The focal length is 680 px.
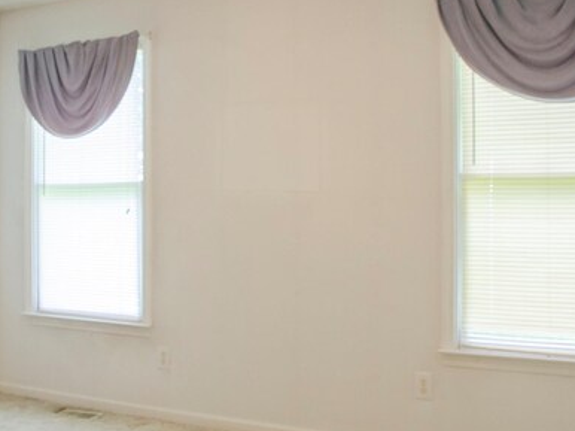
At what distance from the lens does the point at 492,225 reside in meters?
3.24

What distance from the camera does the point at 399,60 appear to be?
337 centimetres

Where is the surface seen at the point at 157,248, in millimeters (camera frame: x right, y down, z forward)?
(-770, 192, 3962)

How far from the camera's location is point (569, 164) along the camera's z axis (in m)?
3.10

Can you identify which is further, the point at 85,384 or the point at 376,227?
the point at 85,384

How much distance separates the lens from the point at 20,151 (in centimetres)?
447

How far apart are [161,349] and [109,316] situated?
1.39 ft

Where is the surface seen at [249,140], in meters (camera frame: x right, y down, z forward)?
(-0.21, -0.41, 3.70)

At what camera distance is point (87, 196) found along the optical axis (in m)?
4.19

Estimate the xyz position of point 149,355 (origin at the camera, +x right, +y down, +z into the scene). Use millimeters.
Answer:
(-821, 832, 4013)

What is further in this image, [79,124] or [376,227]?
[79,124]

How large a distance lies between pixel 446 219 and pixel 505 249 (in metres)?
0.30

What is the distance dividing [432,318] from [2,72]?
3285 mm

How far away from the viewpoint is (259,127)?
3.67 m

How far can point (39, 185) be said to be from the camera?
14.4 ft

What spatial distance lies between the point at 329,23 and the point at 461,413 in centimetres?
205

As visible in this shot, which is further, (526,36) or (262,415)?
(262,415)

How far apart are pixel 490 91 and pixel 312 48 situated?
0.94 meters

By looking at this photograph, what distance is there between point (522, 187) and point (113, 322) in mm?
2455

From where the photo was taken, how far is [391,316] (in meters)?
3.42

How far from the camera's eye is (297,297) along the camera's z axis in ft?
11.8
